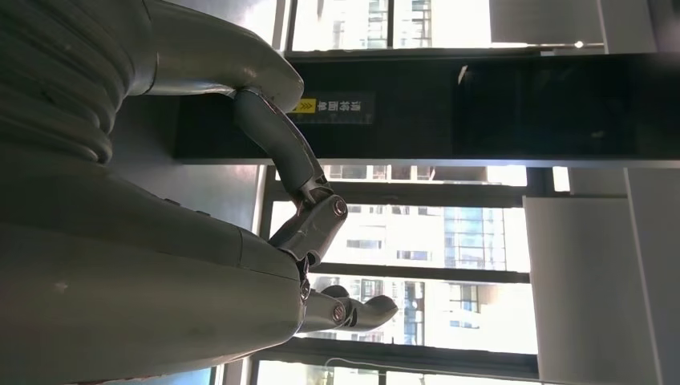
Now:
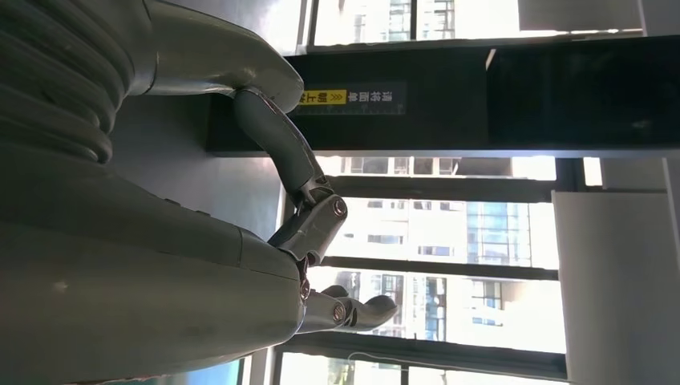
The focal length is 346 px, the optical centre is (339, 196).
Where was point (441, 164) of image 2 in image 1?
[419, 170]
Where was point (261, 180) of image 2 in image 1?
[234, 187]
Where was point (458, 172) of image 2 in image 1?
[435, 178]
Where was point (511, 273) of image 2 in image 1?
[486, 276]
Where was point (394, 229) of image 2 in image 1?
[372, 234]
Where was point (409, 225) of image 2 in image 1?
[387, 230]
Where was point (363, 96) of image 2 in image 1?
[332, 105]
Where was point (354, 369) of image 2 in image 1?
[333, 375]
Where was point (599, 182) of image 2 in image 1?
[567, 188]
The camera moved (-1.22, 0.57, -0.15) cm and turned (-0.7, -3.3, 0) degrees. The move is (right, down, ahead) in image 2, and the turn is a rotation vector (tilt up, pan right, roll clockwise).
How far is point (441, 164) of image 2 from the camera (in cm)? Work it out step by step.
In image 1: (419, 170)
Lens distortion: small
With the camera's turn undone = (419, 170) rotated by (0.7, 3.3, 0) degrees = (440, 165)
Disparity in x = 440 − 441 = -1 px, too small to triangulate
Depth ≈ 216.7 cm
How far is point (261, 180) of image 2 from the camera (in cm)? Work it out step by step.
In image 1: (234, 187)
Lens distortion: small
With the camera's turn undone = (234, 187) rotated by (0.7, 3.3, 0) degrees = (255, 183)
Disparity in x = 255 − 261 = -6 px, too small to triangulate
Depth ≈ 74.0 cm
